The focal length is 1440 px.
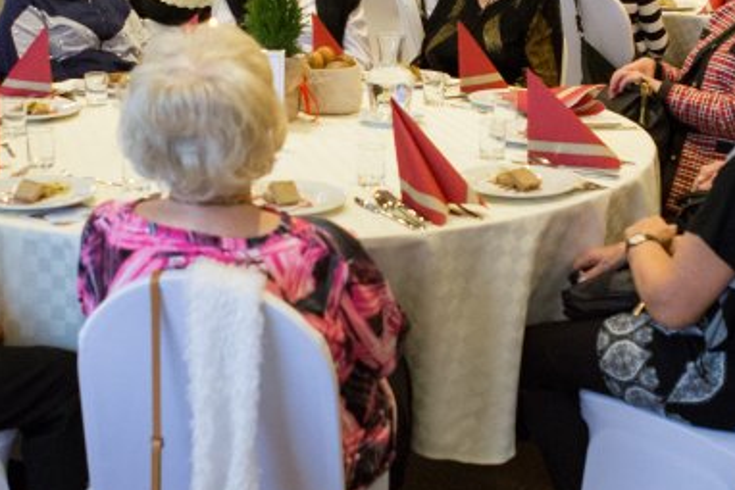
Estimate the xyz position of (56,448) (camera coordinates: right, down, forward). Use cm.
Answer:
(-54, 35, 251)

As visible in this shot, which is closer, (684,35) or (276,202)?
(276,202)

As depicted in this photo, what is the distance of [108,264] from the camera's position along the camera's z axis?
6.73 feet

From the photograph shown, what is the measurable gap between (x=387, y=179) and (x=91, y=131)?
831 mm

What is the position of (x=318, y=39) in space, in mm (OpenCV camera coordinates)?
(-122, -512, 3548)

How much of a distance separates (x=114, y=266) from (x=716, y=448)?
1.10 m

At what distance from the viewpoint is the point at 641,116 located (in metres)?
4.07

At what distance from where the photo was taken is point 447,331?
8.76 feet

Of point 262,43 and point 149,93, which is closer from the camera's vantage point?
point 149,93

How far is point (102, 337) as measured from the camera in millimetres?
1890

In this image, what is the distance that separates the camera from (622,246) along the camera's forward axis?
2.70 meters

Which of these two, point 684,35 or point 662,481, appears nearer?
point 662,481

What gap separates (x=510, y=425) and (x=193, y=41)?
1.12 metres

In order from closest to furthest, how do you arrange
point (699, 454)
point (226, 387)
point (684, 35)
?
point (226, 387)
point (699, 454)
point (684, 35)

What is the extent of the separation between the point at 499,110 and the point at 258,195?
905mm

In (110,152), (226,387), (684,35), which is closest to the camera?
(226,387)

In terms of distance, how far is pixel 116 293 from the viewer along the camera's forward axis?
6.12 feet

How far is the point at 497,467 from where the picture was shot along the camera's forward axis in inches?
137

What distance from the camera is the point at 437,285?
262 centimetres

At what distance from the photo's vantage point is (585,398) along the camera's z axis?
2.70 metres

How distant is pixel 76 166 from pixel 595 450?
120 cm

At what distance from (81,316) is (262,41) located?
109cm

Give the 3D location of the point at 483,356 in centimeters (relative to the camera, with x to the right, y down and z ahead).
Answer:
(22, 21, 273)
